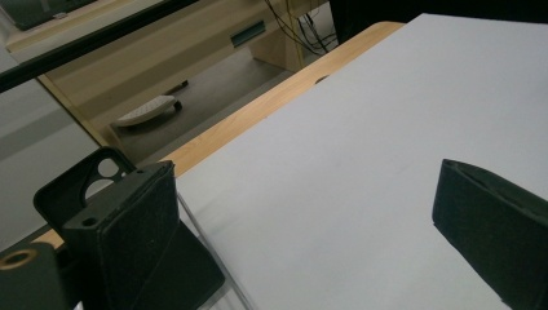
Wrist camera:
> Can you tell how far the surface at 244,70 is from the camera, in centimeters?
204.1 centimeters
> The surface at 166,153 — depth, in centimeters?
155.0 centimeters
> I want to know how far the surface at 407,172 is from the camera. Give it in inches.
11.7 inches
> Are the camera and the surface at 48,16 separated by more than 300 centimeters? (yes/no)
no
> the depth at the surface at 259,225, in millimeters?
299 millimeters
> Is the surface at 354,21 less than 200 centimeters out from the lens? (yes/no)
yes
